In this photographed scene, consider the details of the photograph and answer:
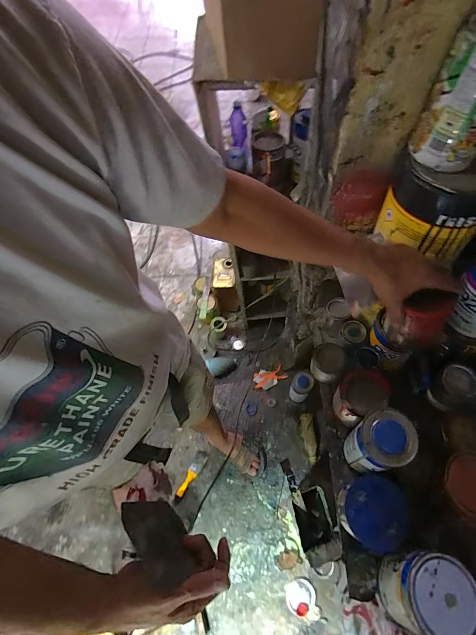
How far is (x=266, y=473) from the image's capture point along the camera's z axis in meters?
1.225

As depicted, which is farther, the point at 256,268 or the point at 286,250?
the point at 256,268

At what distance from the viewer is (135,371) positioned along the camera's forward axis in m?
0.364

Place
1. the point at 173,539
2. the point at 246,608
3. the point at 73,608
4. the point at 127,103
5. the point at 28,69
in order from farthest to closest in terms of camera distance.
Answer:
the point at 246,608 → the point at 173,539 → the point at 73,608 → the point at 127,103 → the point at 28,69

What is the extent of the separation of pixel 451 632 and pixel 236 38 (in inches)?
44.85

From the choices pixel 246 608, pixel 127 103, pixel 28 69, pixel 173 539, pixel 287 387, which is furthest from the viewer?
pixel 287 387

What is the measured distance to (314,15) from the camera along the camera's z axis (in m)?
0.533

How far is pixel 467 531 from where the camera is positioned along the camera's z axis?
0.523m

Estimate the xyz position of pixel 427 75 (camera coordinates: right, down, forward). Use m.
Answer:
(0.268, -0.339, 0.397)

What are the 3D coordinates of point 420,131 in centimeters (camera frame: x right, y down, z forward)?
(27.1, -27.2, 41.8)

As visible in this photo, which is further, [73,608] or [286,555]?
[286,555]

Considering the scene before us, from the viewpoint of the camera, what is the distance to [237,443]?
1.229 meters

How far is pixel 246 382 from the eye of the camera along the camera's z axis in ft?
4.646

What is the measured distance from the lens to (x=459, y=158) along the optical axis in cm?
40.1

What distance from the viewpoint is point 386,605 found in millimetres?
473

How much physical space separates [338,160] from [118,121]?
1.325 ft

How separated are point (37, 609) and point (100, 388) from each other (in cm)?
24.5

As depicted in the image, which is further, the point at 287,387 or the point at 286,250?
the point at 287,387

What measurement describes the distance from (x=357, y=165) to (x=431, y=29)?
0.624 feet

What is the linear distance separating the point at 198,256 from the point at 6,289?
168.5 cm

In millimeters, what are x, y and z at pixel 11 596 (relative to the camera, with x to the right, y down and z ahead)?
(-224, 284, 362)

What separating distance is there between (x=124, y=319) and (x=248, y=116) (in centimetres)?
82.2

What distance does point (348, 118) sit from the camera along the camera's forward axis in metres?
0.450
